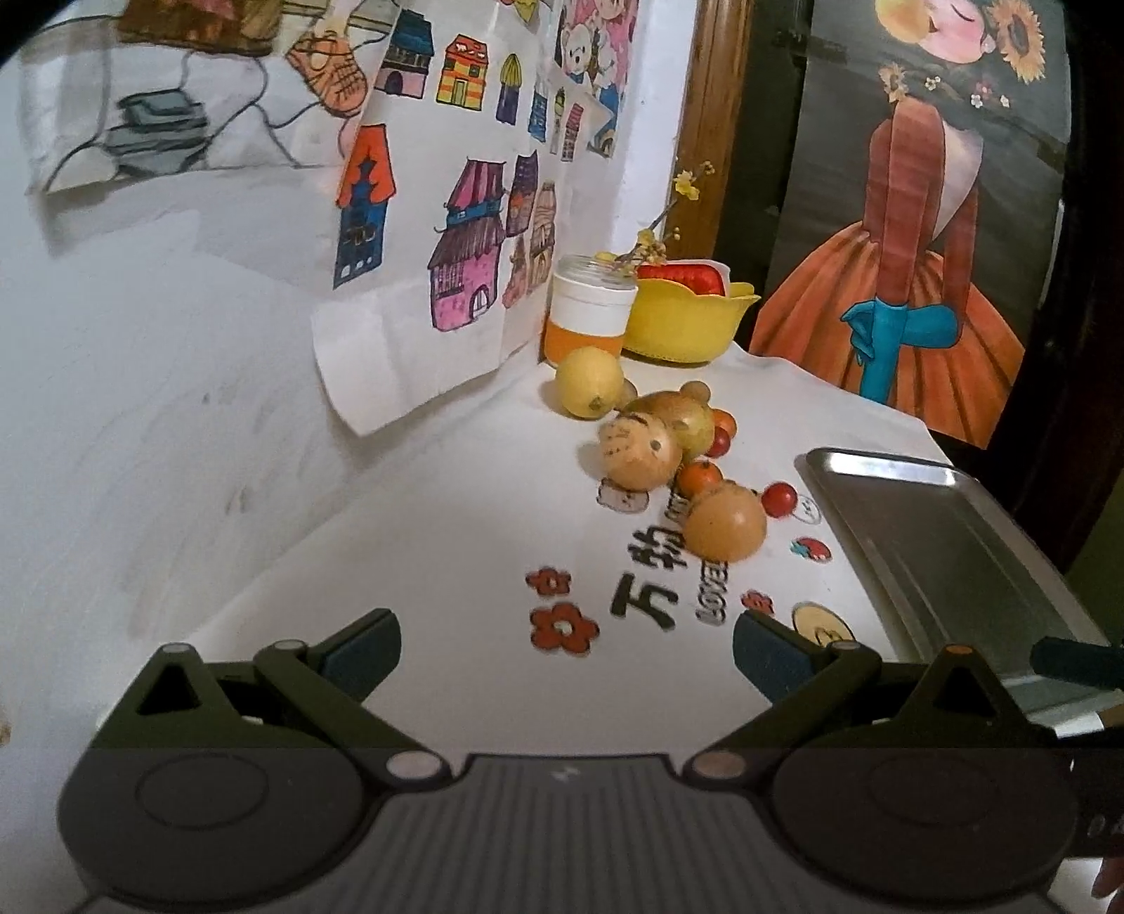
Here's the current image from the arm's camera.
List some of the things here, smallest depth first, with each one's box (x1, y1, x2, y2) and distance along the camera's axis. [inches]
1. small brown round fruit: [682, 482, 767, 563]; 10.7 in
2. silver metal tray: [798, 449, 1111, 713]; 12.1 in
3. small brown round fruit: [599, 413, 682, 491]; 12.3 in
4. red cherry tomato: [762, 482, 799, 519]; 13.0 in
5. small orange fruit: [676, 461, 724, 500]; 13.0 in
6. yellow lemon: [556, 347, 625, 419]; 15.5 in
7. white plastic jar: [543, 255, 638, 366]; 18.2 in
8. small brown round fruit: [680, 380, 712, 405]; 18.8 in
9. yellow flower branch: [598, 161, 716, 272]; 19.6 in
10. yellow plastic basket: [623, 278, 761, 364]; 21.0 in
11. woman painting poster: [750, 0, 1047, 447]; 31.7 in

